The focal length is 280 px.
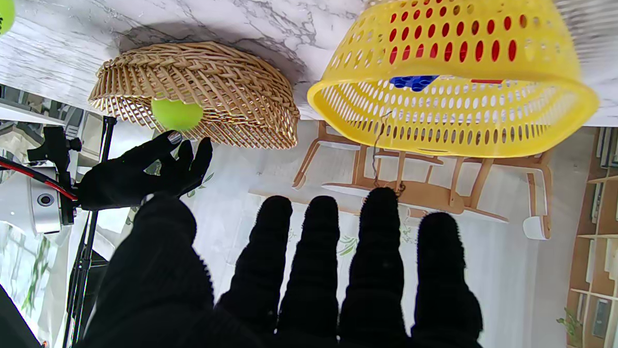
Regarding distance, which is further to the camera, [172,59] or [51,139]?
[51,139]

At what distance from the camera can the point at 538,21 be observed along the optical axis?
145 millimetres

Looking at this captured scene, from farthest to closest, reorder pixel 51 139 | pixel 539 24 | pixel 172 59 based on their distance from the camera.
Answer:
1. pixel 51 139
2. pixel 172 59
3. pixel 539 24

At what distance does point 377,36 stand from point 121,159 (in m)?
0.308

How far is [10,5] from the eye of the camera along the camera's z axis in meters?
0.234

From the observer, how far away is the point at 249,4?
224mm

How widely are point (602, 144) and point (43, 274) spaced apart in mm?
2259

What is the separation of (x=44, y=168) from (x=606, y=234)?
93.8 cm

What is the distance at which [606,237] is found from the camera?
1.879ft

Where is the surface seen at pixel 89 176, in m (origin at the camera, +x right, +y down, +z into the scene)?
(-0.258, 0.002, 0.323)

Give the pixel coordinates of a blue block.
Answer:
(414, 81)

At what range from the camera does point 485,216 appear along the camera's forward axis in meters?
0.637

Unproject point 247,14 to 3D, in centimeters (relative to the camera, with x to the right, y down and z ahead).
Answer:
(-5.1, -13.2, 23.7)

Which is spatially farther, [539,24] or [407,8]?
[407,8]

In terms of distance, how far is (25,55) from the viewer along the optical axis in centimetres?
44.6

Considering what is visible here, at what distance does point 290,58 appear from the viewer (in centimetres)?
30.0

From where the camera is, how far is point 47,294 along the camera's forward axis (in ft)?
4.470

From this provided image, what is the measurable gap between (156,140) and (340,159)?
1.652ft
